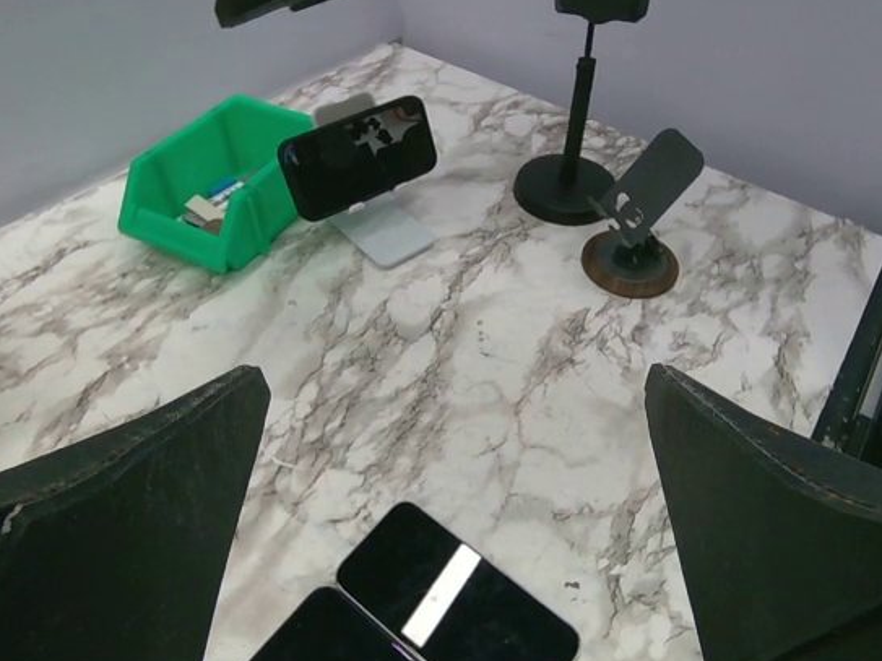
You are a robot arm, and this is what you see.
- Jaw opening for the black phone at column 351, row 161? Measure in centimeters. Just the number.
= 7.4
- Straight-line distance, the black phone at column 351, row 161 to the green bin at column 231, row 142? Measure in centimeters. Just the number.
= 17.6
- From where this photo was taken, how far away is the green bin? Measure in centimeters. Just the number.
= 66.3
